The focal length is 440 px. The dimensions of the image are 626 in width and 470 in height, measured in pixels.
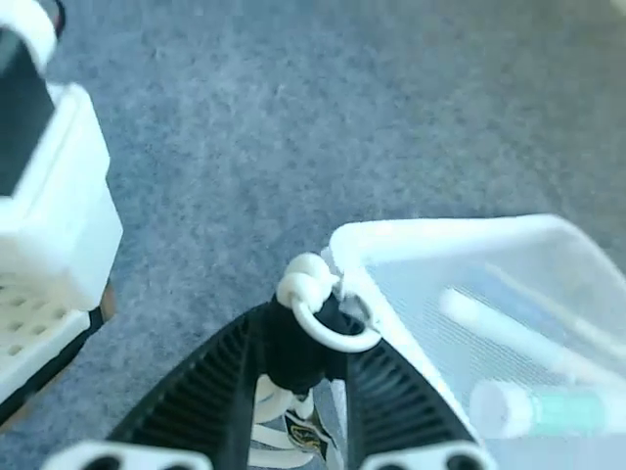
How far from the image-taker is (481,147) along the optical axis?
0.32 m

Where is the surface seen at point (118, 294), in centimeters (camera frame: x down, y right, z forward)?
(2.8, -9.8, 21.0)

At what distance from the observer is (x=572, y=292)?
0.897 feet

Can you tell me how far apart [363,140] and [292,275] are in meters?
0.20

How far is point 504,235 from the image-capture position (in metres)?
0.28

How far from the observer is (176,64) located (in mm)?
286

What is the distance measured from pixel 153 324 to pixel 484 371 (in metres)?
0.17

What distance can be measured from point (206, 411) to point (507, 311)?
212 mm

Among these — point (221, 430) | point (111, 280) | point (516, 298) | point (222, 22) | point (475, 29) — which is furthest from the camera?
point (475, 29)

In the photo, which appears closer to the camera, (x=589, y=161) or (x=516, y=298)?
(x=516, y=298)

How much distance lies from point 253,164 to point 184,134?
0.146 ft

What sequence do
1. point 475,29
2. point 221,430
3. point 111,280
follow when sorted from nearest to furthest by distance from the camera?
point 221,430 < point 111,280 < point 475,29

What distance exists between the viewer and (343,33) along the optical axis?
34.0 cm

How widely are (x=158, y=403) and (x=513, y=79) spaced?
369 mm

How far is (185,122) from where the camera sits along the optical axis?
0.877ft

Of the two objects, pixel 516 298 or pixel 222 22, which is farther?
pixel 222 22

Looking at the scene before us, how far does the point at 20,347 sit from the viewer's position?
0.576 ft

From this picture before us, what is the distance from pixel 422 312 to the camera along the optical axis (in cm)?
24.4

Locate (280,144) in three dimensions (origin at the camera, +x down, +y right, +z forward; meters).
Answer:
(-0.057, -0.028, 0.276)

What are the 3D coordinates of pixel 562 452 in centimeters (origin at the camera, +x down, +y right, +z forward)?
(11.0, 12.0, 22.2)

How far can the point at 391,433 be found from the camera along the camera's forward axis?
0.08 metres

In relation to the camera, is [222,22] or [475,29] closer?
[222,22]

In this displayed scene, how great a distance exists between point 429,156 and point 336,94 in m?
0.08
